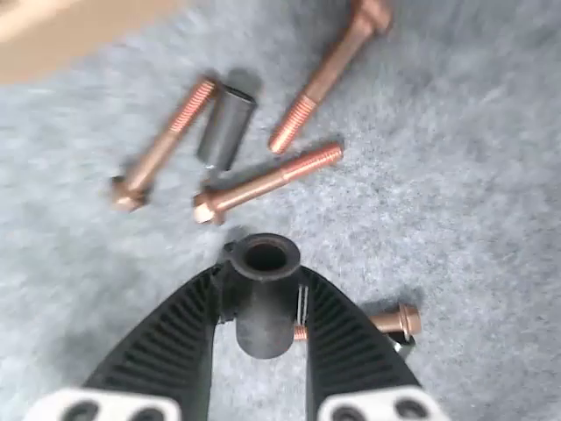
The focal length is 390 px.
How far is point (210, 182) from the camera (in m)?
0.20
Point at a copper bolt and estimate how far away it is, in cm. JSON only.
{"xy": [211, 203], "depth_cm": 18.8}
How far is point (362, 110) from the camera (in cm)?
18.1
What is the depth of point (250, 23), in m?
0.17
